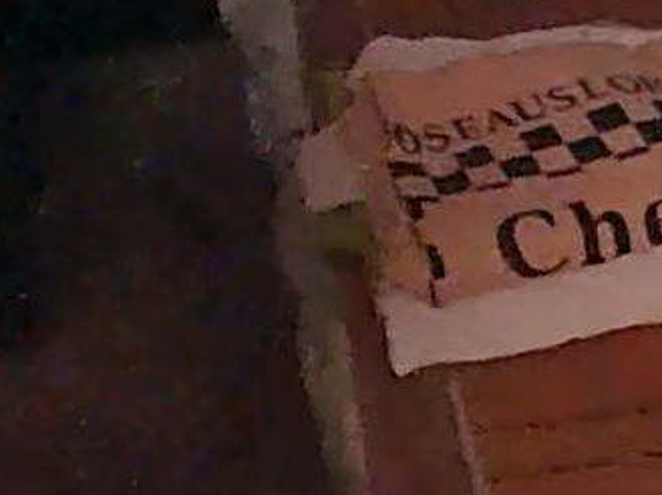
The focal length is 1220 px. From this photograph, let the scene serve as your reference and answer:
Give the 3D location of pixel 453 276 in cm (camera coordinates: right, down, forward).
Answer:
(6.1, 1.4, 60.7)

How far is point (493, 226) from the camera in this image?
611mm

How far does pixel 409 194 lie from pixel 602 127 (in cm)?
11.0

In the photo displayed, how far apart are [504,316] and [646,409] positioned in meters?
0.08

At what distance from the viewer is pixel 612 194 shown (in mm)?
611

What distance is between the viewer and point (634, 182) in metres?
0.62

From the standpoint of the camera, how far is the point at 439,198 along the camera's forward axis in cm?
62.2

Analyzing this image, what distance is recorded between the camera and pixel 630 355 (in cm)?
59.7

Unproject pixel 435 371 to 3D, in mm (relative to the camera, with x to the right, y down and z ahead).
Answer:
(52, 61, 604)

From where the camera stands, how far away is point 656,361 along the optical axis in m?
0.60

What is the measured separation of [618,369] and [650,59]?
197 millimetres

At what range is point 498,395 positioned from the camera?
58.6 centimetres

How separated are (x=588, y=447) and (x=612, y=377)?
4.1cm

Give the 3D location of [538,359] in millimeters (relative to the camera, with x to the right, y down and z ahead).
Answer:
(101, 54, 598)

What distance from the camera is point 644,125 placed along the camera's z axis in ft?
2.10

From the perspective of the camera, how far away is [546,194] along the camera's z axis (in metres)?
0.61
